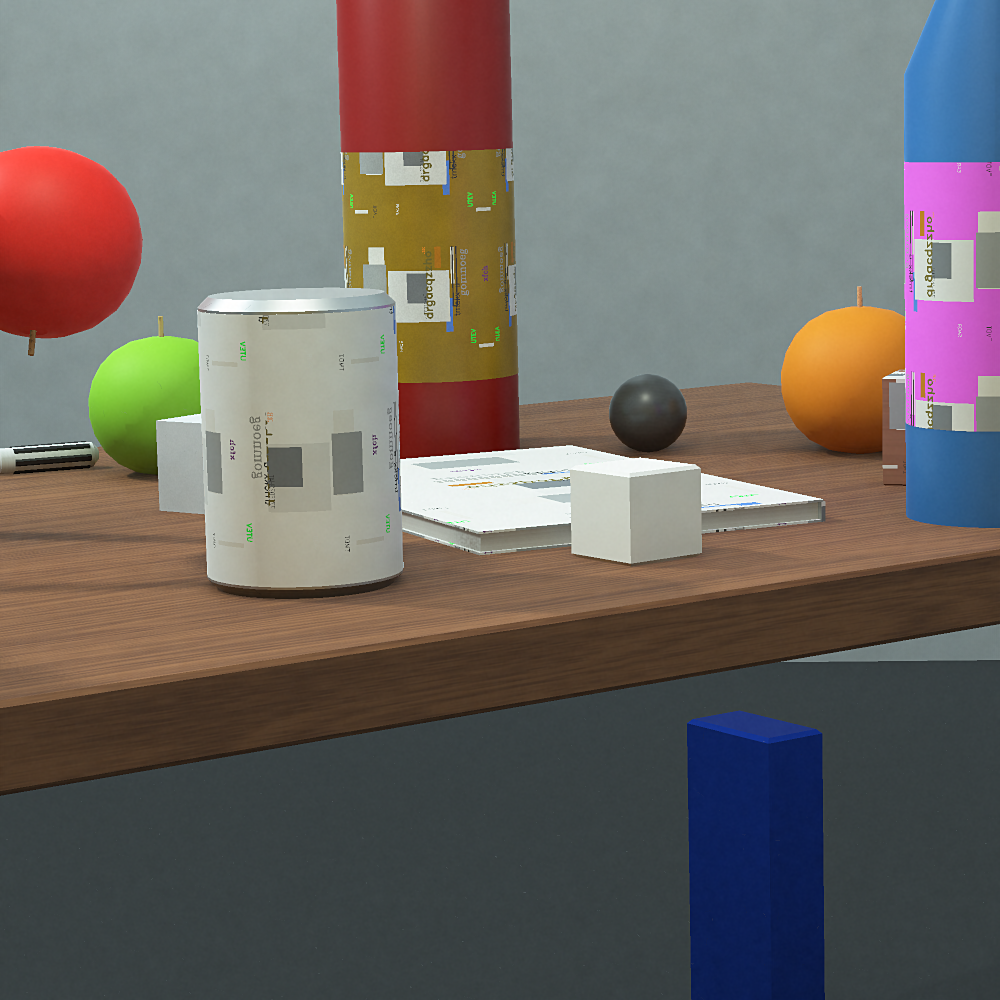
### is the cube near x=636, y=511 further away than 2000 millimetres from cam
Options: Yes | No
No

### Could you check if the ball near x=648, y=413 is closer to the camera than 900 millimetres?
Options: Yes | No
No

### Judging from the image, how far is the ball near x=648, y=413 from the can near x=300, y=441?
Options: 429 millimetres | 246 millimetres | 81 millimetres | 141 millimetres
429 millimetres

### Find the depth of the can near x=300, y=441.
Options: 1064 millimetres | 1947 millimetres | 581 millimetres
1064 millimetres

